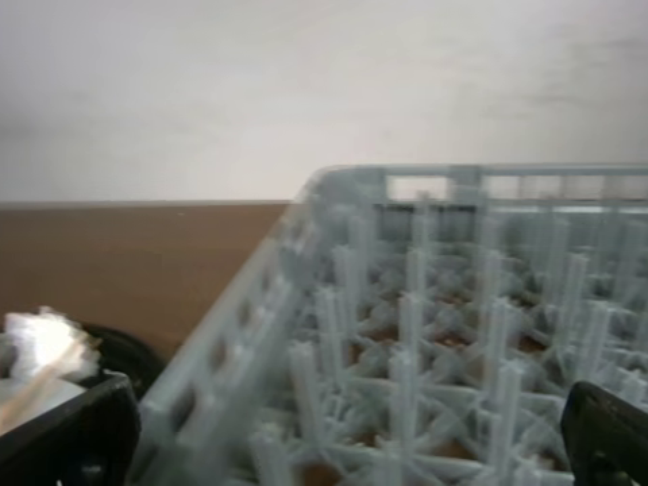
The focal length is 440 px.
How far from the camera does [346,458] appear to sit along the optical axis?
26.0 cm

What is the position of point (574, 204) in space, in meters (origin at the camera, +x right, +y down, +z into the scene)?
(0.248, -0.038, 0.420)

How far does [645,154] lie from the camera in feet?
1.711

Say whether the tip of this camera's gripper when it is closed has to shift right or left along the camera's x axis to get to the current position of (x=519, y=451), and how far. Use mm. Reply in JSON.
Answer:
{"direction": "right", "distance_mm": 108}

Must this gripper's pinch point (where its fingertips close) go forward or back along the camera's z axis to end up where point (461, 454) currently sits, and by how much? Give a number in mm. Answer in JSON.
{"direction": "forward", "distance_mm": 160}

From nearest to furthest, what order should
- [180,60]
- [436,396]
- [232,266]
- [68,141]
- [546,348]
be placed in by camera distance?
[436,396], [546,348], [232,266], [180,60], [68,141]

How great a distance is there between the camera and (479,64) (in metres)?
0.519

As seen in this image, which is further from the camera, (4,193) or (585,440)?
(4,193)

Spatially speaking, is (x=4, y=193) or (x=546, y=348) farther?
(x=4, y=193)

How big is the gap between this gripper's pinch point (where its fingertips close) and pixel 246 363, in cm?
19.2

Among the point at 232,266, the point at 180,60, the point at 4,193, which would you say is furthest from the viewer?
the point at 4,193

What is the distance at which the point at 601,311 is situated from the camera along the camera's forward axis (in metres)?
0.236

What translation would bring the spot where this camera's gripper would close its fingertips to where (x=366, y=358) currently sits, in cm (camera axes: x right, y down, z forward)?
(2.8, 5.1, 22.9)

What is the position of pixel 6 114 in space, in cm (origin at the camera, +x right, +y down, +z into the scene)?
(-49.7, -20.2, 70.3)

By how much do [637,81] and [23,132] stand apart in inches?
34.27

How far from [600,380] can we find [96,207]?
72.8 centimetres

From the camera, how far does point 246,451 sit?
0.887 feet

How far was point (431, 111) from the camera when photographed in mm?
557

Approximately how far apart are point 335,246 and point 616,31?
1.300ft

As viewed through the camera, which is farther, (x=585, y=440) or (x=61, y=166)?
(x=61, y=166)

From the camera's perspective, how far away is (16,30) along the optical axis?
634 millimetres

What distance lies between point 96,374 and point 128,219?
1.147 ft

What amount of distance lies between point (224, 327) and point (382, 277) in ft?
0.650

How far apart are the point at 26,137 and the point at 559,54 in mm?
782

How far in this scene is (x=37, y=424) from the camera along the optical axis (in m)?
0.072

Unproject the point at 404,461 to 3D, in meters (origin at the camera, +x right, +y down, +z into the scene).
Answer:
(0.047, 0.126, 0.250)

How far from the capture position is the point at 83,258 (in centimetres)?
56.9
